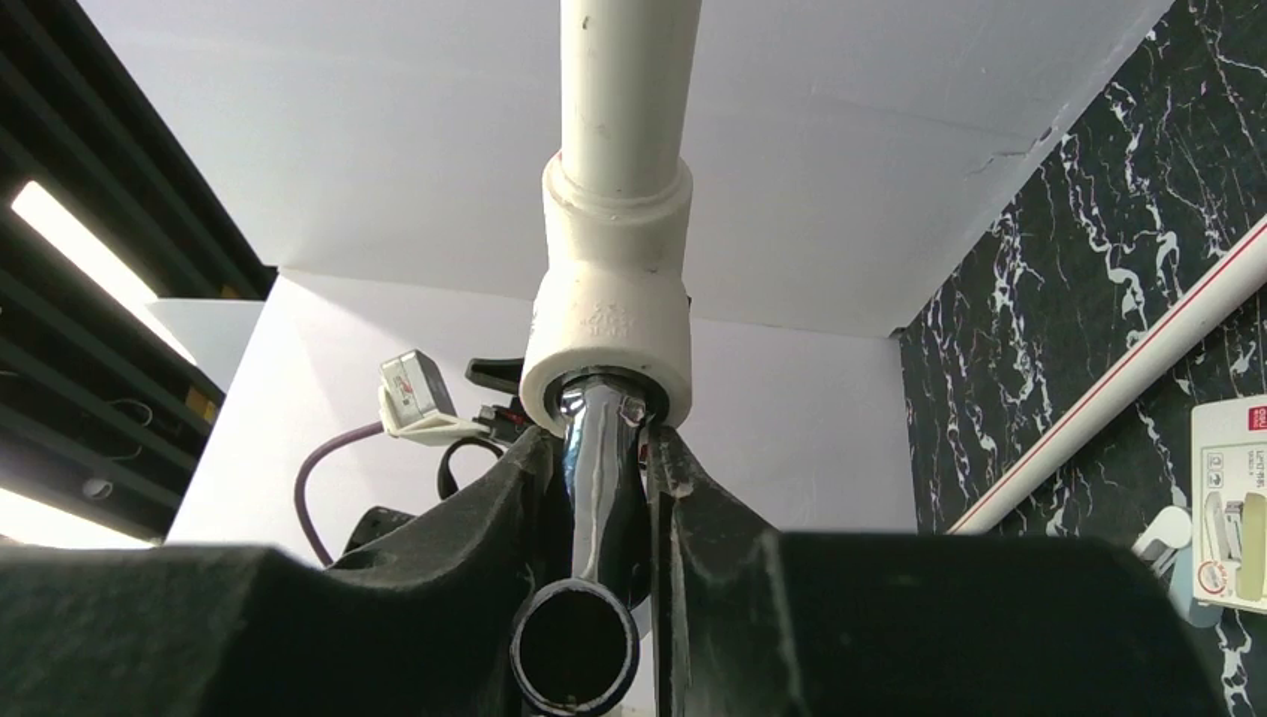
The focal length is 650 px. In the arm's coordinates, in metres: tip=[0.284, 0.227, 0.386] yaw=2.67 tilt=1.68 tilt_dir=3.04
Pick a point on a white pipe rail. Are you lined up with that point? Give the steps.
White pipe rail: at (1233, 277)
Where the gripper would land, going straight down: right of the image
Error right in the image ≈ 0.180 m, after correcting for the viewing angle (in raw pixels, the point is left of the landing spot)
Error up in the image ≈ 0.191 m
Image right, in the arm's axes = (cos(yaw), sin(yaw)) = (cos(2.67), sin(2.67)) = (-0.891, 0.454)
Image up, in the arm's axes = (-sin(yaw), cos(yaw)) = (-0.454, -0.891)
Move = error right · image right + error up · image up = 0.180 · (-0.891, 0.454) + 0.191 · (-0.454, -0.891) = (-0.247, -0.088) m
New position = tip + move = (0.284, 0.227) + (-0.247, -0.088) = (0.037, 0.139) m
Distance to move = √((-0.247)² + (-0.088)²) = 0.262 m
Lined up (within 0.02 m)? 0.262 ≥ 0.02, so no
